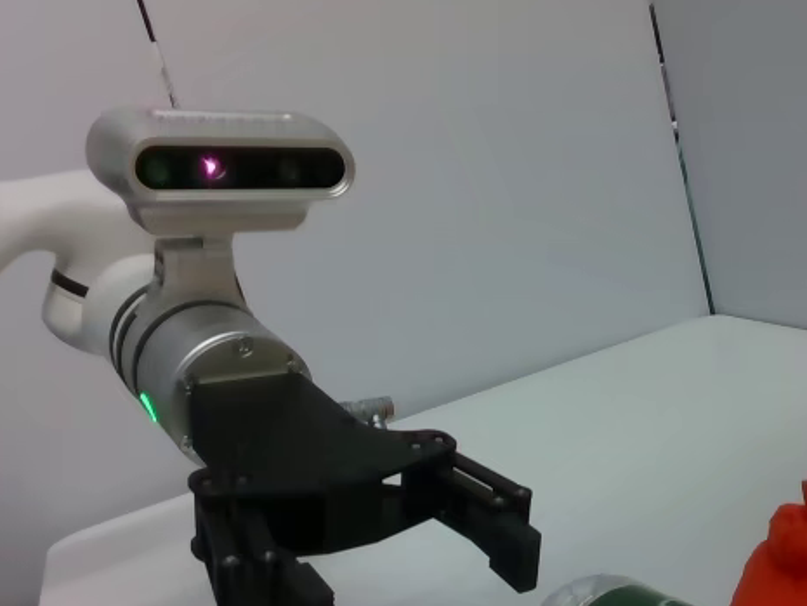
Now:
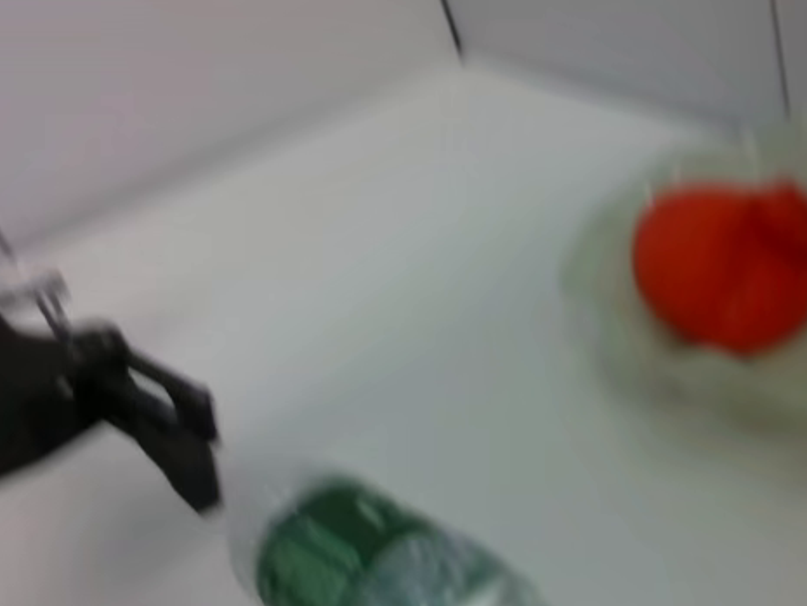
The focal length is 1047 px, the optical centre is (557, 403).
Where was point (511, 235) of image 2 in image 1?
[775, 449]
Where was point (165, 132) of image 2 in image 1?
[444, 371]
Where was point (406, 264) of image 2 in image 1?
[669, 471]
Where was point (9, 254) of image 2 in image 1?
hidden
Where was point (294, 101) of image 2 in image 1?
[557, 353]
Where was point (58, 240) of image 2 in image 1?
hidden
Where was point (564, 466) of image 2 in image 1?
out of view
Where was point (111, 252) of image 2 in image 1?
hidden
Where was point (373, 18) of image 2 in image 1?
[636, 286]
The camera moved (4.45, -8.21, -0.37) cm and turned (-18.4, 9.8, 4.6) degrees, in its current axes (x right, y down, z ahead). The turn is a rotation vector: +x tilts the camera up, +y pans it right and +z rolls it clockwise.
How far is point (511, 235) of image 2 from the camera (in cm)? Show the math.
In image 1: (775, 449)
Lens distortion: small
Corrected for the turn = (775, 449) rotated by (18.4, -9.8, -4.6) degrees = (586, 96)
Shift in y = 96 - 235 = -139 px
Pixels from centre = 96 - 403 = -307 px
Depth = (focal length * move down - pixels from centre * move ahead) / shift = (1047 * (-8.21) - (-307) * (-0.37)) / (-139) = (-8595.87 - 113.59) / (-139) = -8709.46 / (-139) = 62.7 cm
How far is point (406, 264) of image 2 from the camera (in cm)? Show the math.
In image 1: (669, 471)
Lens distortion: small
Corrected for the turn = (669, 471) rotated by (18.4, -9.8, -4.6) degrees = (480, 126)
Shift in y = 126 - 264 = -138 px
Pixels from centre = 126 - 403 = -277 px
Depth = (focal length * move down - pixels from centre * move ahead) / shift = (1047 * (-8.21) - (-277) * (-0.37)) / (-138) = (-8595.87 - 102.49) / (-138) = -8698.36 / (-138) = 63.0 cm
